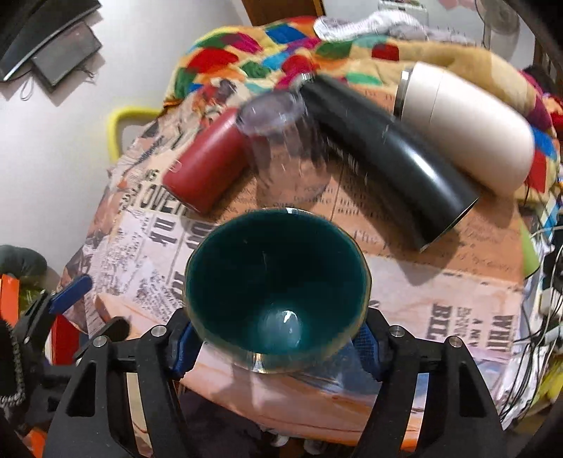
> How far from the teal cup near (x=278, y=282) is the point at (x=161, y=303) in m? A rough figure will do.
Estimated: 0.15 m.
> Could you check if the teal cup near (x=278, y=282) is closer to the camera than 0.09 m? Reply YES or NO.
NO
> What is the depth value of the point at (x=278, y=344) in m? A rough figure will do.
Approximately 0.12 m.
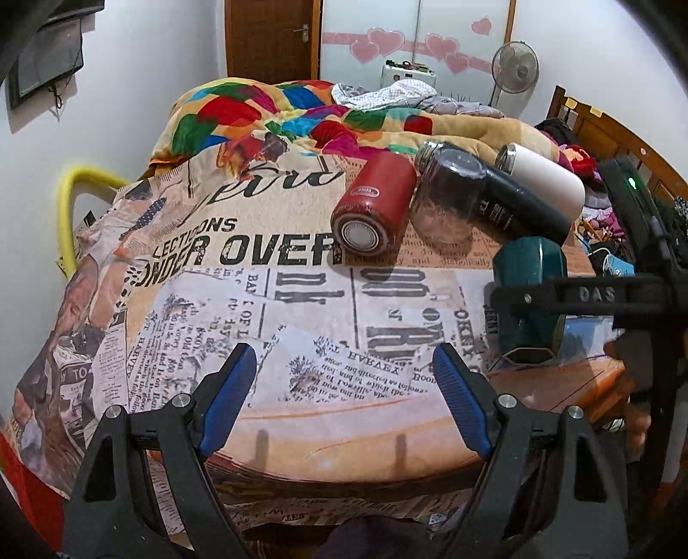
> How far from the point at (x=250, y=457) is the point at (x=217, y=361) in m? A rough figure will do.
Estimated: 0.08 m.
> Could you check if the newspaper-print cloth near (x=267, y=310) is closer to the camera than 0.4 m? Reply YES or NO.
YES
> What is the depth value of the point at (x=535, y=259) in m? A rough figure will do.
Approximately 0.17 m.
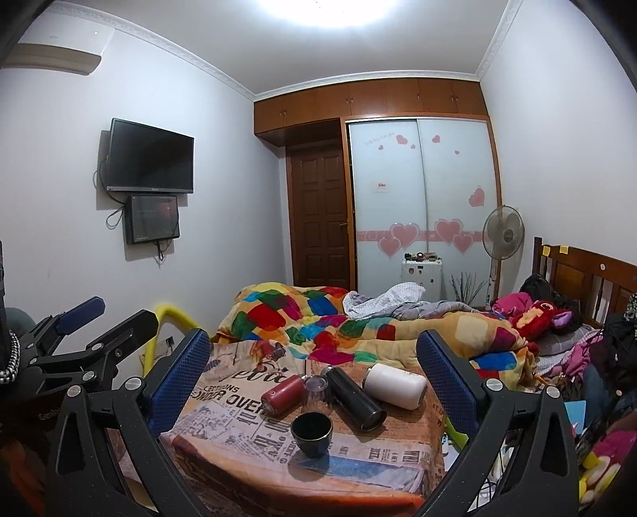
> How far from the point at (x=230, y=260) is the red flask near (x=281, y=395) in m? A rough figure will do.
Estimated: 1.87 m.
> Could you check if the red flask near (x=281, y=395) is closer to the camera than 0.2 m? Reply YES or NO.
NO
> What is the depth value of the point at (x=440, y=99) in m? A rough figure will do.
Approximately 1.80 m.
